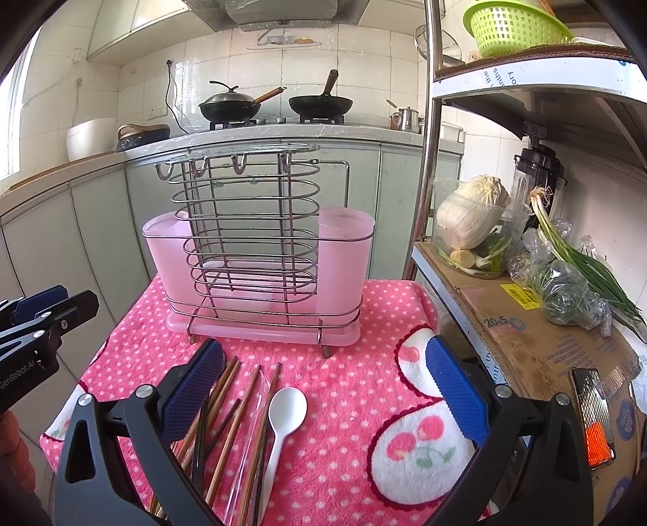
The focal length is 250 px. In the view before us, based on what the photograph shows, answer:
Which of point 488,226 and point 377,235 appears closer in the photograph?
point 488,226

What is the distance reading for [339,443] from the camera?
0.203 meters

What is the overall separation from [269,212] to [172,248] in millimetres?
776

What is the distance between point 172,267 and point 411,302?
1.166 ft

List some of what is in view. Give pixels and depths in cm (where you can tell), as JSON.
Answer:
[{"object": "pink polka-dot cloth", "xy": [356, 364], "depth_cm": 29.4}, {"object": "wire-and-pink utensil rack", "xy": [259, 259]}, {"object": "loose chopsticks", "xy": [233, 408], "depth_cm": 22.7}]

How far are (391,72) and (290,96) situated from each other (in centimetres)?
65.1

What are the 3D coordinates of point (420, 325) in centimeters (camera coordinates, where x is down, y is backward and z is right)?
(8.6, -34.0, 14.0)

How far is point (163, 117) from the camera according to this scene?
118.4cm

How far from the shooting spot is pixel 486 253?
1.370 feet

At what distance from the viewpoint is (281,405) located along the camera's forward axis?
23.0 centimetres

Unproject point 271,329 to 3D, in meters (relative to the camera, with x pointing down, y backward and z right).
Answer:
(0.079, -0.307, -0.067)

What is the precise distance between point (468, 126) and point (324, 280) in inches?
40.71

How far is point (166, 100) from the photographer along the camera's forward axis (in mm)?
1128

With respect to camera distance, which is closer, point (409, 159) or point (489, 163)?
point (489, 163)

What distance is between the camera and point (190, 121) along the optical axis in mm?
1231

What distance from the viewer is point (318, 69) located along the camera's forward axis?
1.154 m

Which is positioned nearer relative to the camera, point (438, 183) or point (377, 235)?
point (438, 183)

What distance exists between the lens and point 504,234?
0.410m
